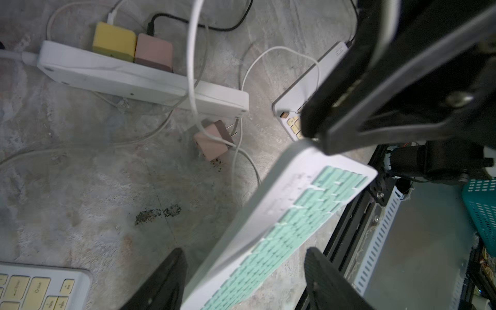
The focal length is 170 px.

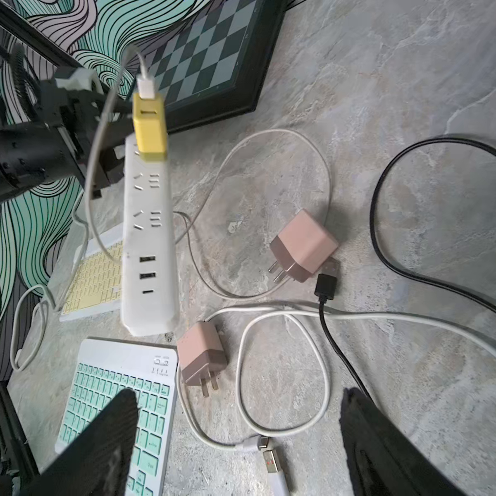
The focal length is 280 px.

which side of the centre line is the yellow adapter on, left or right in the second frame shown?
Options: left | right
left
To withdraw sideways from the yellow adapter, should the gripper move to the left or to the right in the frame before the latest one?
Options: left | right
right
